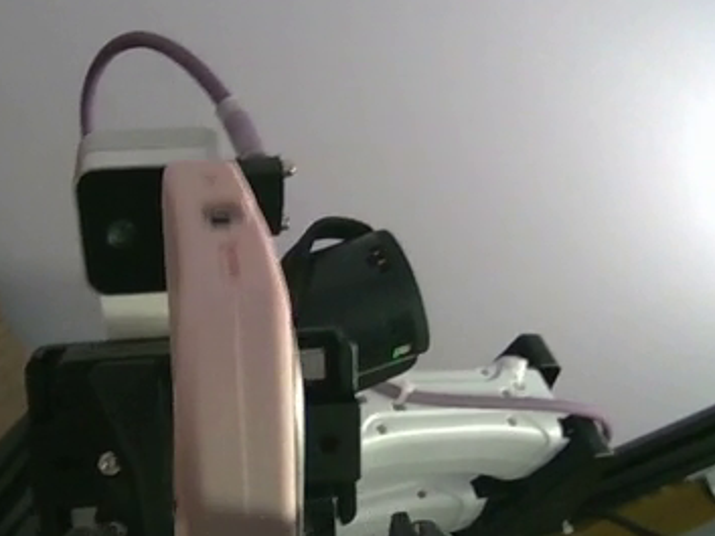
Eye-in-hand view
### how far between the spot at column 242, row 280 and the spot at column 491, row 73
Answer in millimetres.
710 mm

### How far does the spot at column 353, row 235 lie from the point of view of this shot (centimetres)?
36.0 cm

